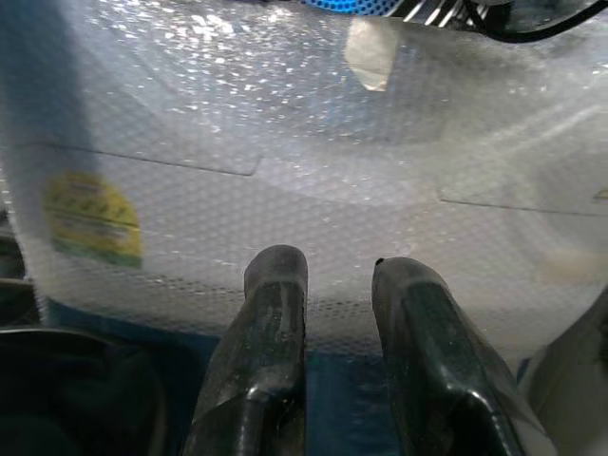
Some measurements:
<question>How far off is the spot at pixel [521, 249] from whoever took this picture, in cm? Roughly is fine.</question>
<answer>32 cm</answer>
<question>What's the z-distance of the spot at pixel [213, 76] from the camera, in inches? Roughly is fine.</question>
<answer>10 in</answer>
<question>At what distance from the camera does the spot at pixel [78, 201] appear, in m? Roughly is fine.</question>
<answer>0.30 m</answer>
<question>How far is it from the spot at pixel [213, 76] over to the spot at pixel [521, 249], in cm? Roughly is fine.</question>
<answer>28 cm</answer>
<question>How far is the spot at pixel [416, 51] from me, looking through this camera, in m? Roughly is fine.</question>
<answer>0.26 m</answer>
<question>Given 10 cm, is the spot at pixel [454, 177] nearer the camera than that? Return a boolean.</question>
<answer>false</answer>
